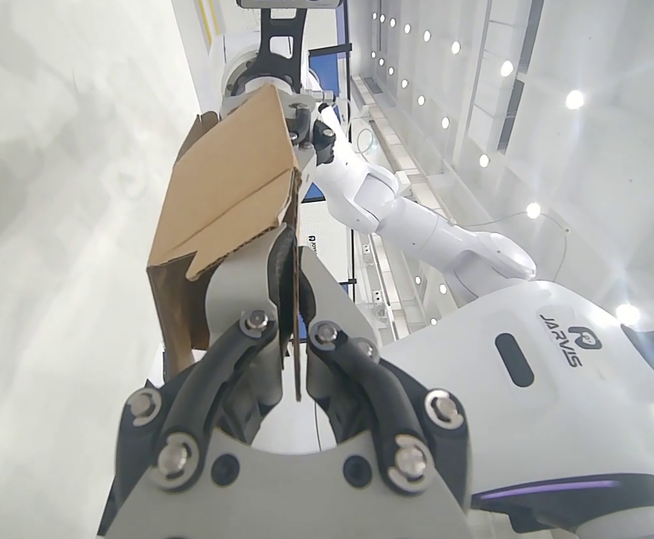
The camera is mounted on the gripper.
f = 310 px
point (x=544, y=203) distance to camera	4.26m
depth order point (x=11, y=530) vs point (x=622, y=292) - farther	point (x=622, y=292)
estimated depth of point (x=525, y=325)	0.40m
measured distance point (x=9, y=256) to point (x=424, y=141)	7.02m
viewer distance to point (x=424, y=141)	6.33m
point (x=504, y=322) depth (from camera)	0.42m
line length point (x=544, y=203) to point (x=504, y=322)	4.76m
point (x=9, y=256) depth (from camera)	0.19m
